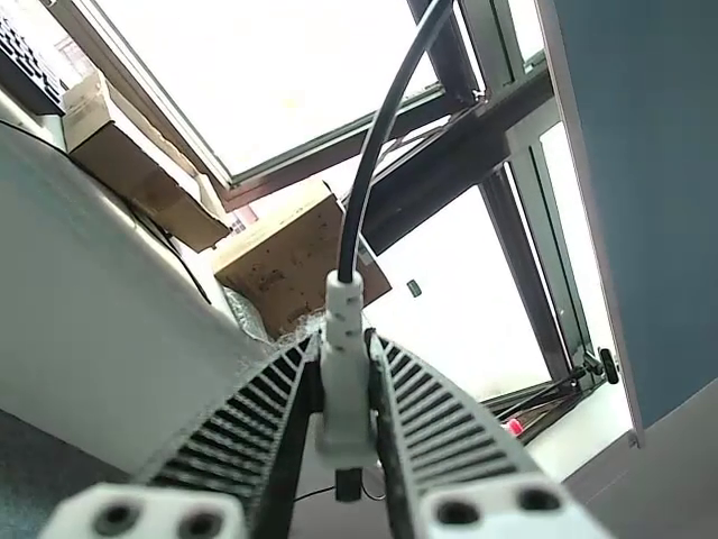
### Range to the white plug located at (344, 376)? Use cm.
The depth is 12.3 centimeters.

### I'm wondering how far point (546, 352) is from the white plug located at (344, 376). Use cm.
About 101.7 centimeters, straight-line.

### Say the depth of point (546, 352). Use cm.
Estimated at 105.1 centimeters.

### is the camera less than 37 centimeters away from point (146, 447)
No.

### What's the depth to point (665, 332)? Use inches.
Depth: 33.7 inches.

